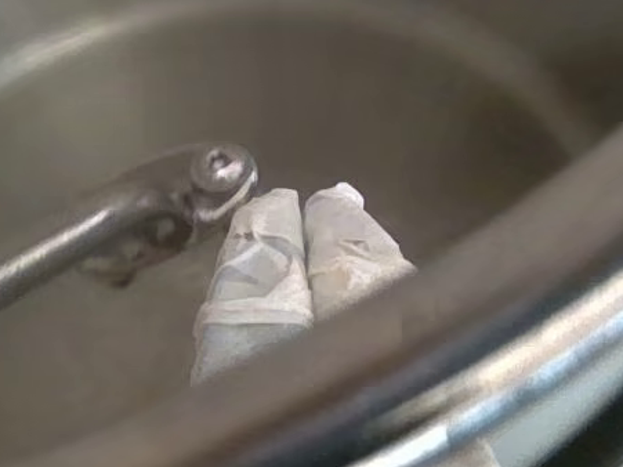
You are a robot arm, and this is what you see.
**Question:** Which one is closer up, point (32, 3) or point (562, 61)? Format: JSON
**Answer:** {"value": "point (562, 61)"}

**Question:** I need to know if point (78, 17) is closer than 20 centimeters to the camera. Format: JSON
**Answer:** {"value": false}

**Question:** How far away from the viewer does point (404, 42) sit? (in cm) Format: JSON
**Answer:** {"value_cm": 34.0}

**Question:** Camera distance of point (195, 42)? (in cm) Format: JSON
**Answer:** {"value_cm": 37.0}

